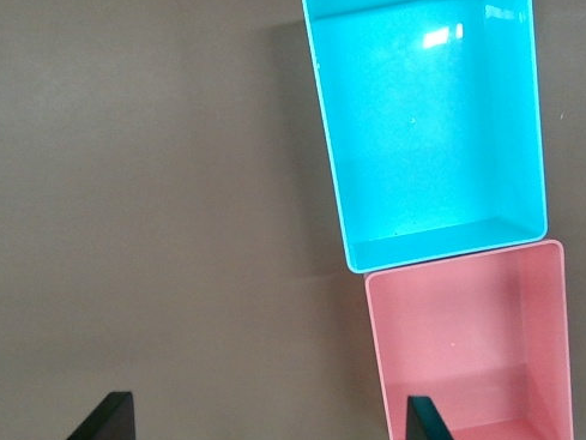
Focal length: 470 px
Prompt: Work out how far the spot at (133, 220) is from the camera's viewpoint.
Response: 64.0 cm

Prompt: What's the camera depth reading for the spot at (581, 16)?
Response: 58.9 cm

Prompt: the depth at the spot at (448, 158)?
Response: 62.4 cm

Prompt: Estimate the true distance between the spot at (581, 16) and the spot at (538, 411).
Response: 55.2 cm

